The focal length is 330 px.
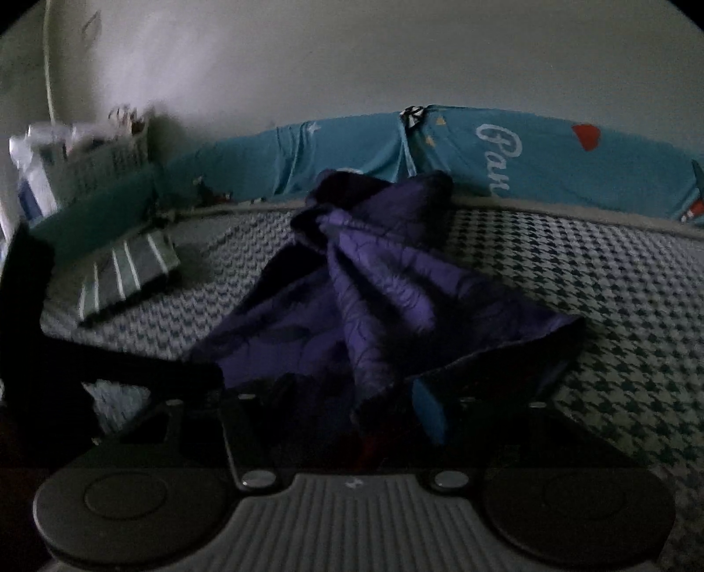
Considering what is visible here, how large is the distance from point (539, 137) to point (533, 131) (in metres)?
0.014

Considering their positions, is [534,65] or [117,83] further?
[117,83]

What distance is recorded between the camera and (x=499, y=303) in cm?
26.1

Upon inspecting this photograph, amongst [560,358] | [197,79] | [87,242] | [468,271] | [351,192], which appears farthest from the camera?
[197,79]

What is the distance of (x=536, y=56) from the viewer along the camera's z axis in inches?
16.70

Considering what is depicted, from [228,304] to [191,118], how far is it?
711 mm

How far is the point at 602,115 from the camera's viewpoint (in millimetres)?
423

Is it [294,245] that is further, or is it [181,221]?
[181,221]

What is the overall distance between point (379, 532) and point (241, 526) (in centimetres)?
2.2

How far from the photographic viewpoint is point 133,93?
73.1 centimetres

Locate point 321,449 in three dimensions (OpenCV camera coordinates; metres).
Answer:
(-0.017, 0.076, 0.161)

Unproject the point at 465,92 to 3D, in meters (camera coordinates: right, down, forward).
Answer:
(0.220, -0.419, 0.520)

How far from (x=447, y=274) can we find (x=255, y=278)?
248 mm

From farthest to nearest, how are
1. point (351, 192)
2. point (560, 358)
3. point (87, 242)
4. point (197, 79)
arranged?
point (197, 79)
point (87, 242)
point (351, 192)
point (560, 358)

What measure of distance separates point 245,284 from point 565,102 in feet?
2.175

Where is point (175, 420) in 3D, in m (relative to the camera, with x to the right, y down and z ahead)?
(-0.046, 0.030, 0.073)

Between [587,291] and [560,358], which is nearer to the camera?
[560,358]

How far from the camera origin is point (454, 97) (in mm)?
534

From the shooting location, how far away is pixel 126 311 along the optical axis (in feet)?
1.248

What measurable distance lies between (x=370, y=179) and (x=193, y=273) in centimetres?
30.9

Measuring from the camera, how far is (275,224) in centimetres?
56.1

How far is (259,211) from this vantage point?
0.633 metres

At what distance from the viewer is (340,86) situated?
59.4 centimetres
